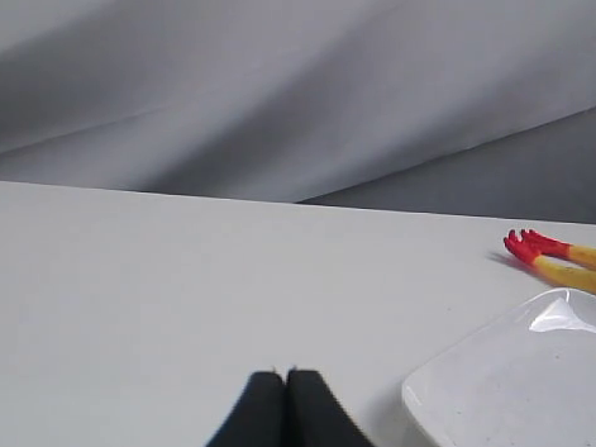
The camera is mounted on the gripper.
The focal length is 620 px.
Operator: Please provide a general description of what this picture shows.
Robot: A dark gripper tip points over a pale tabletop towards a partly visible white dish at the right, with red and yellow objects behind it and a grey backdrop beyond.
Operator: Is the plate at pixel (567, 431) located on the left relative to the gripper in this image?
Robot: Nope
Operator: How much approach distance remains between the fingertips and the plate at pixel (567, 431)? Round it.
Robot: Approx. 23 centimeters
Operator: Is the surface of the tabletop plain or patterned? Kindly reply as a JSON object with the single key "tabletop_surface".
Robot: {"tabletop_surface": "plain"}
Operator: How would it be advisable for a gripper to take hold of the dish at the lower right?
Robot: Gently, by its rim.
